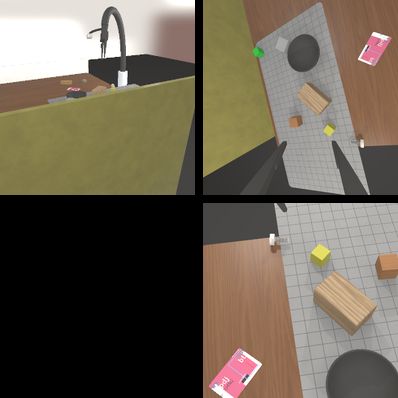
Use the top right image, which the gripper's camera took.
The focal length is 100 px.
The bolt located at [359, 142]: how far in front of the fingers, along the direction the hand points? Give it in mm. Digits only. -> 158
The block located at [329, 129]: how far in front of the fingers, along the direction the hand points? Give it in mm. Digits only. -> 184
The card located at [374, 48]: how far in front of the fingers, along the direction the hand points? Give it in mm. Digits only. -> 199
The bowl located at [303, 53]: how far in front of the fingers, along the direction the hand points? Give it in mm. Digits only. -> 287
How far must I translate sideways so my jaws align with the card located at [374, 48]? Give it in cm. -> 18 to the right
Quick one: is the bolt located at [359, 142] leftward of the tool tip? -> no
